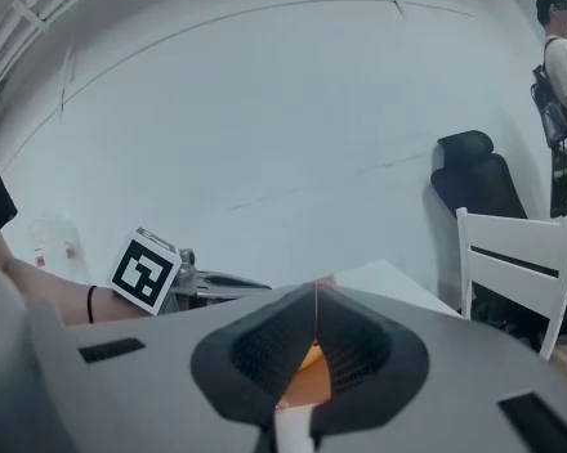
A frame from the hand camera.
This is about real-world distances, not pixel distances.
Quick check: how far is the point at column 152, row 130 from the point at column 402, row 191? A rough figure will do. Reply in plain English. Straight-line distance, the point at column 152, row 130 to the point at column 402, row 191: 130 centimeters.
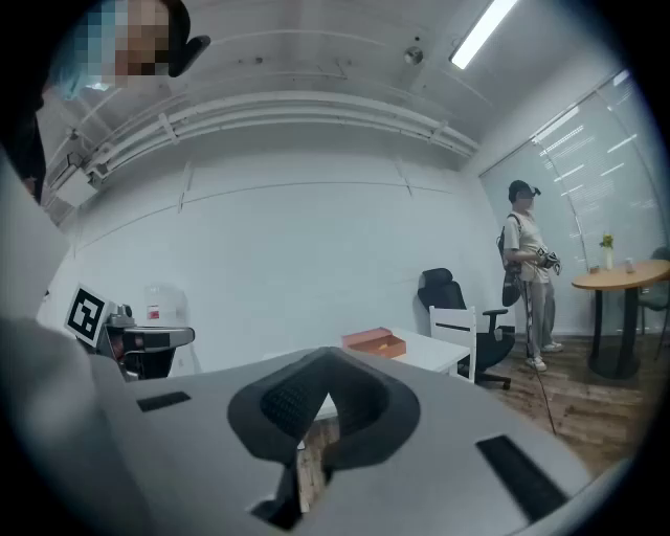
Quick check: how far is the point at column 300, row 136 from the point at column 283, row 239? A rough figure will do. Reply in plain English. Straight-line distance, the point at column 300, row 136 to the point at column 283, row 239: 138 centimeters.
